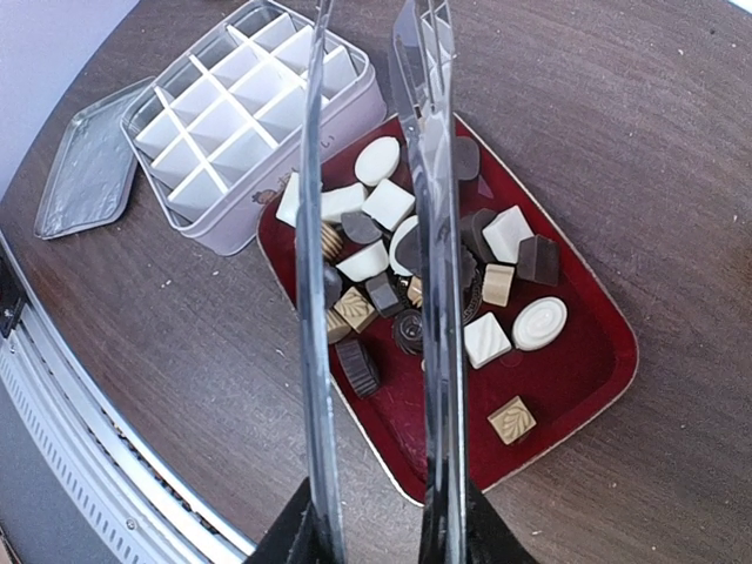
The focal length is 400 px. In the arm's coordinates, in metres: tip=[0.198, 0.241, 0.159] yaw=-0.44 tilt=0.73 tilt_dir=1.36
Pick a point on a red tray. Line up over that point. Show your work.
Red tray: at (568, 381)
Where the gripper would land: (438, 436)
Gap right in the picture ≈ 0.083 m
Gap up in the picture ≈ 0.029 m
Picture right, in the arm's axes = (cos(yaw), sin(yaw)) = (cos(-0.44), sin(-0.44)) = (0.905, -0.426)
Picture up, in the arm's axes = (-sin(yaw), cos(yaw)) = (0.426, 0.905)
Move = gap right × picture right + gap up × picture up = 0.083 × (0.905, -0.426) + 0.029 × (0.426, 0.905) = (0.087, -0.009) m
Goal = tip + move = (0.198, 0.241) + (0.087, -0.009) = (0.285, 0.232) m
Distance to move = √(0.087² + (-0.009)²) = 0.087 m
Lined up already (within 0.02 m)? 0.087 ≥ 0.02, so no
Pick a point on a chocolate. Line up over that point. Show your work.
Chocolate: at (536, 261)
Where the gripper would land: (438, 436)
Gap right in the picture ≈ 0.064 m
Gap up in the picture ≈ 0.097 m
Picture right, in the arm's axes = (cos(yaw), sin(yaw)) = (cos(-0.44), sin(-0.44)) = (0.905, -0.426)
Picture up, in the arm's axes = (-sin(yaw), cos(yaw)) = (0.426, 0.905)
Move = gap right × picture right + gap up × picture up = 0.064 × (0.905, -0.426) + 0.097 × (0.426, 0.905) = (0.099, 0.061) m
Goal = tip + move = (0.198, 0.241) + (0.099, 0.061) = (0.297, 0.302) m
Distance to move = √(0.099² + 0.061²) = 0.116 m
Lined up already (within 0.02 m)? 0.116 ≥ 0.02, so no
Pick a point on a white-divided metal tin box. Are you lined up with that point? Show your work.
White-divided metal tin box: at (213, 132)
Where the gripper would land: (438, 436)
Gap right in the picture ≈ -0.160 m
Gap up in the picture ≈ 0.224 m
Picture right, in the arm's axes = (cos(yaw), sin(yaw)) = (cos(-0.44), sin(-0.44)) = (0.905, -0.426)
Picture up, in the arm's axes = (-sin(yaw), cos(yaw)) = (0.426, 0.905)
Move = gap right × picture right + gap up × picture up = -0.160 × (0.905, -0.426) + 0.224 × (0.426, 0.905) = (-0.049, 0.271) m
Goal = tip + move = (0.198, 0.241) + (-0.049, 0.271) = (0.149, 0.512) m
Distance to move = √((-0.049)² + 0.271²) = 0.275 m
Lined up (within 0.02 m)? 0.275 ≥ 0.02, so no
